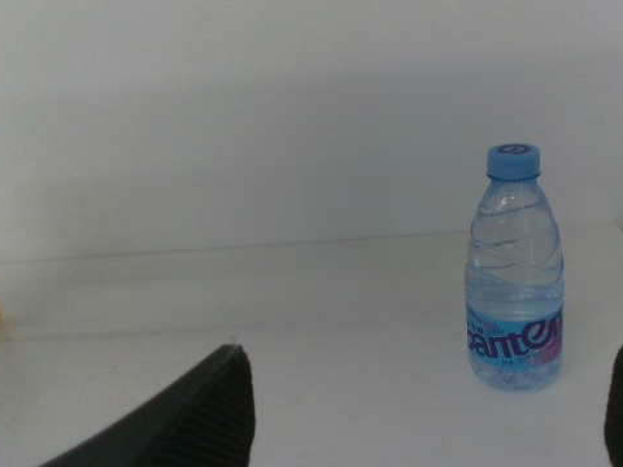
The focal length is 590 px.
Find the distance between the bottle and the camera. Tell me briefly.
Roughly 36.8 cm from the viewpoint.
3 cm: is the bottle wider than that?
yes
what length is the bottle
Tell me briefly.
That's around 16.8 cm.
